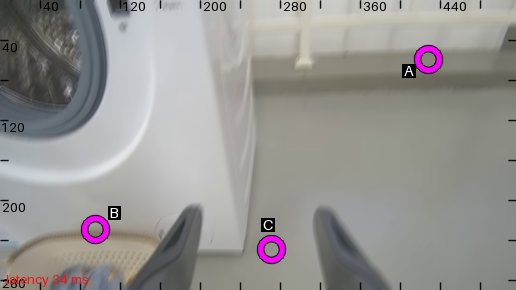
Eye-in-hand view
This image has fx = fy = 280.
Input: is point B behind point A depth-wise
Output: no
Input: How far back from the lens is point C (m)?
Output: 0.548 m
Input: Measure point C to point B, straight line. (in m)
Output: 0.336 m
